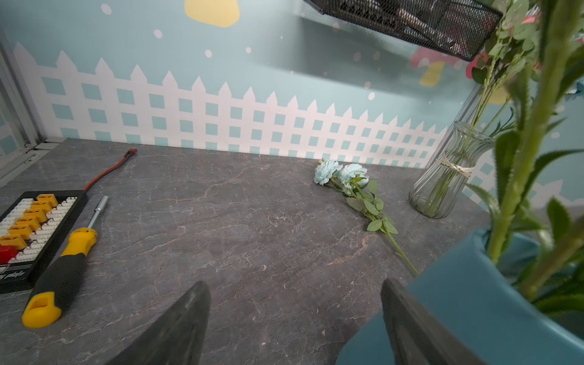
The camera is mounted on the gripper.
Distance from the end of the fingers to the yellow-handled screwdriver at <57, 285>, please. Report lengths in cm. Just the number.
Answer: 27.5
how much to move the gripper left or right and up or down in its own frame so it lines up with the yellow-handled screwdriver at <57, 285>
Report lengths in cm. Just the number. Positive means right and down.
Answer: [-24.4, 10.0]
